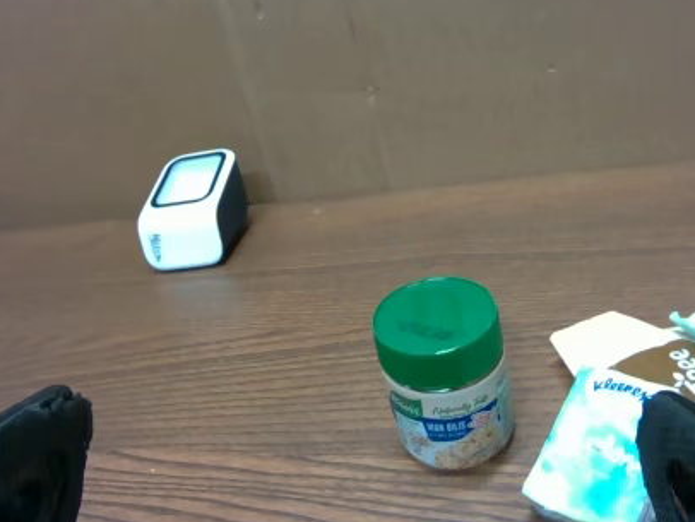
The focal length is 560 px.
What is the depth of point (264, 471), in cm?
32.3
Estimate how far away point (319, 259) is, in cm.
54.2
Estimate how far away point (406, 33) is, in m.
0.578
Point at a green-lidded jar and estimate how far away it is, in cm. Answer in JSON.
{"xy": [435, 320], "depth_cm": 28.0}
